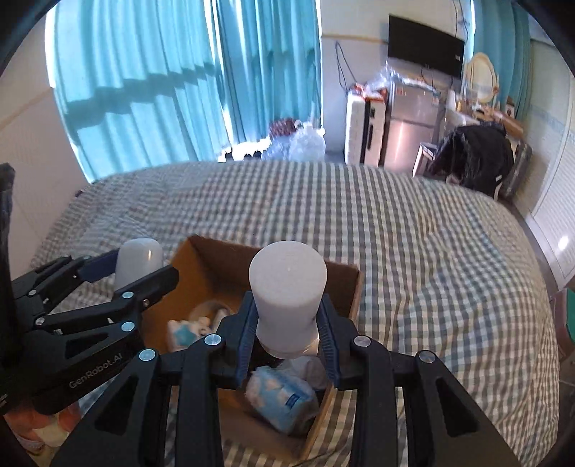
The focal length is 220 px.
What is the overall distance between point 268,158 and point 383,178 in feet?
4.56

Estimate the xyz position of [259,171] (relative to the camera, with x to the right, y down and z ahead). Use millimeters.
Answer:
(-63, -156, 477)

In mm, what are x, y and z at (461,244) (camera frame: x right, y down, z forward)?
(329, 5, 326)

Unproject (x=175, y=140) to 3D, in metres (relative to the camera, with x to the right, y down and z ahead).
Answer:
(-0.732, -0.663, 1.212)

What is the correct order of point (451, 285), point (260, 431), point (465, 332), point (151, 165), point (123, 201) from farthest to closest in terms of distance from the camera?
point (151, 165)
point (123, 201)
point (451, 285)
point (465, 332)
point (260, 431)

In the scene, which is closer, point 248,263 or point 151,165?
point 248,263

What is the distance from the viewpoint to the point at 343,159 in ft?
6.10

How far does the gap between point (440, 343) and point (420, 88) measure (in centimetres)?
171.7

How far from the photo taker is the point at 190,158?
4.554 feet

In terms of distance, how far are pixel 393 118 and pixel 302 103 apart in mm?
901

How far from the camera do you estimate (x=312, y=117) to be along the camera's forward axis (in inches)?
73.02

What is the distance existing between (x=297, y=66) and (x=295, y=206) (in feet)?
6.21

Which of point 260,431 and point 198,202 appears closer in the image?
point 260,431

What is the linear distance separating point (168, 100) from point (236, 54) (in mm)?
954

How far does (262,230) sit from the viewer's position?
1.254 feet

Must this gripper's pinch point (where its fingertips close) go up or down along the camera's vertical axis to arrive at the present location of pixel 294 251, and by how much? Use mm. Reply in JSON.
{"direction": "up", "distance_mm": 32}

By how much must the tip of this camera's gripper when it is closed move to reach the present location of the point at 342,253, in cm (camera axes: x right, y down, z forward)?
(8.3, -1.8, 20.4)

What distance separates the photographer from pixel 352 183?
1.423 feet

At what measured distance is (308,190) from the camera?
425 millimetres

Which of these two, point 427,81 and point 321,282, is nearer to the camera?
point 321,282

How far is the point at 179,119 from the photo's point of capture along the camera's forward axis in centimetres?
117.4

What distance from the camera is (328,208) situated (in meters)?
0.39

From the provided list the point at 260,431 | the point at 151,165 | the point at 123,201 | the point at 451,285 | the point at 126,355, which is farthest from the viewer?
the point at 151,165

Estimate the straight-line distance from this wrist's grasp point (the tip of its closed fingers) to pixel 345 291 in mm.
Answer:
119

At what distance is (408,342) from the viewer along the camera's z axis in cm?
23.1

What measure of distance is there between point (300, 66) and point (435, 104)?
1.19 meters

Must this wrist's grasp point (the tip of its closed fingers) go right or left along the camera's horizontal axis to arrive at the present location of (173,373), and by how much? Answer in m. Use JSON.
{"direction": "left", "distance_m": 0.041}
